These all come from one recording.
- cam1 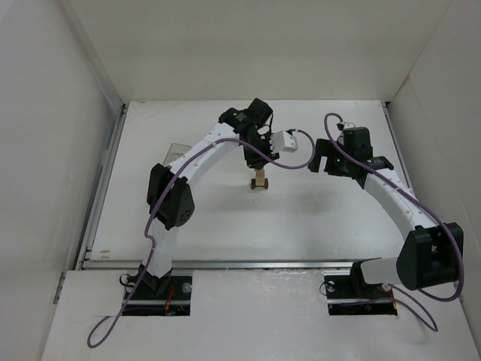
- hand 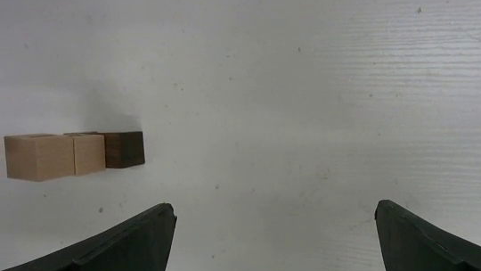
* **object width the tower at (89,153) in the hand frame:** 3.1cm
